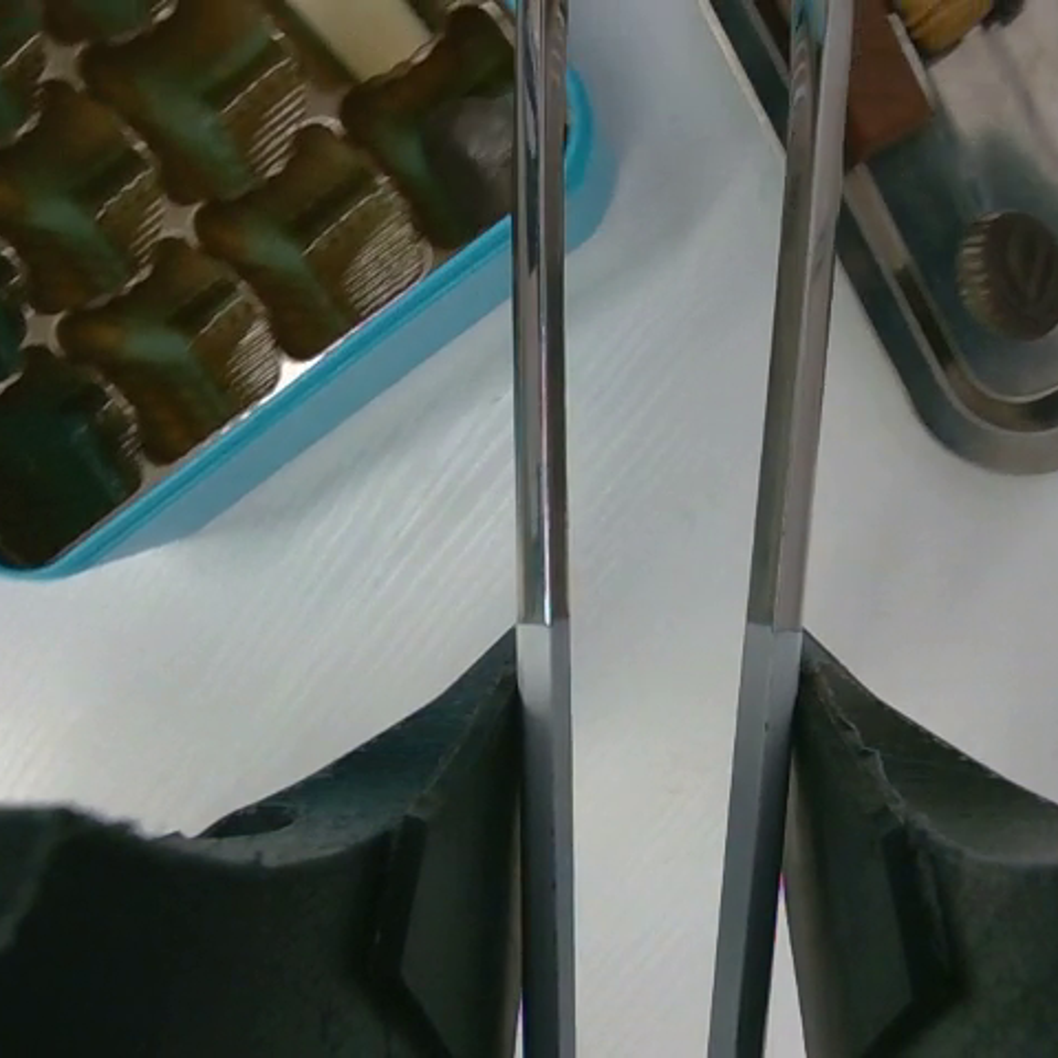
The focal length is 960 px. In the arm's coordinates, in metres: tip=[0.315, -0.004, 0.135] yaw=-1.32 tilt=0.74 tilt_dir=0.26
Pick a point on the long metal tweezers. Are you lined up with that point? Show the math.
Long metal tweezers: pixel (805, 241)
Going straight down, the gripper lands at: (668, 526)
Offset right in the picture ≈ 0.019 m
Offset up in the picture ≈ 0.056 m
Picture right, in the arm's axes = (cos(yaw), sin(yaw)) = (cos(-1.32), sin(-1.32)) = (0.248, -0.969)
Picture up, in the arm's axes = (-sin(yaw), cos(yaw)) = (0.969, 0.248)
Move = offset right × picture right + offset up × picture up = 0.019 × (0.248, -0.969) + 0.056 × (0.969, 0.248) = (0.059, -0.005) m
Target = tip + move = (0.315, -0.004) + (0.059, -0.005) = (0.374, -0.009) m
Length of the move = √(0.059² + (-0.005)²) = 0.059 m
Lined up (within 0.02 m)? 0.059 ≥ 0.02, so no
